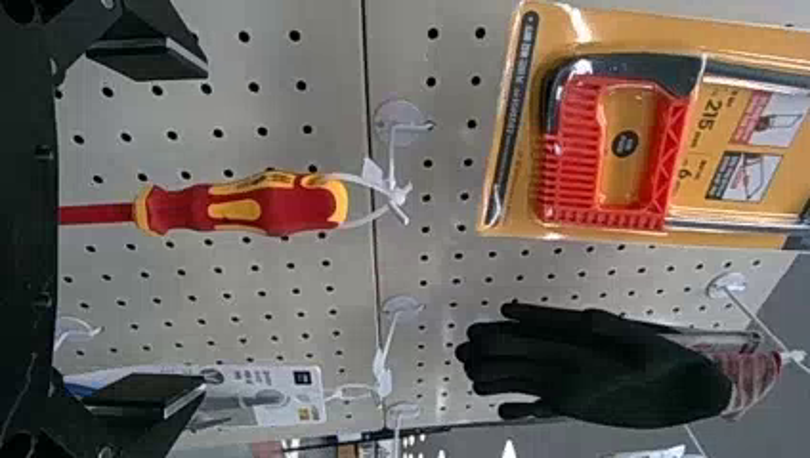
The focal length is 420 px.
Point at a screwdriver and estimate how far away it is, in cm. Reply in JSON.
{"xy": [277, 205], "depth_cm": 19.6}
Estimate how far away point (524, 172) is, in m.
0.220
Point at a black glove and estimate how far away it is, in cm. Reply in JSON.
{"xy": [612, 376], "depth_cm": 30.2}
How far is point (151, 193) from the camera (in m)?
0.196
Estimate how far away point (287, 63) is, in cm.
25.3
